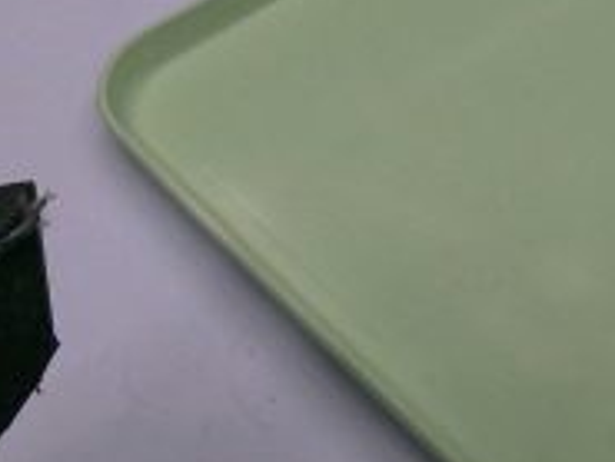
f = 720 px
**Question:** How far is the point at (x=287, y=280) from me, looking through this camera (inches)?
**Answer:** 7.5 in

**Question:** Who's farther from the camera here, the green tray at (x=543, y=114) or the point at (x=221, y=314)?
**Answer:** the green tray at (x=543, y=114)

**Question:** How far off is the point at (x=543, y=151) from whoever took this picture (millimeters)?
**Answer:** 213 mm

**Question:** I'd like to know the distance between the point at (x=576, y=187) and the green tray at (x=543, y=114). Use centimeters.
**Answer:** 3.0 cm

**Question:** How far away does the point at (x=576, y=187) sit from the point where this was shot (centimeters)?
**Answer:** 20.5 cm

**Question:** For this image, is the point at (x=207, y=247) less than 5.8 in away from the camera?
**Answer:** nope

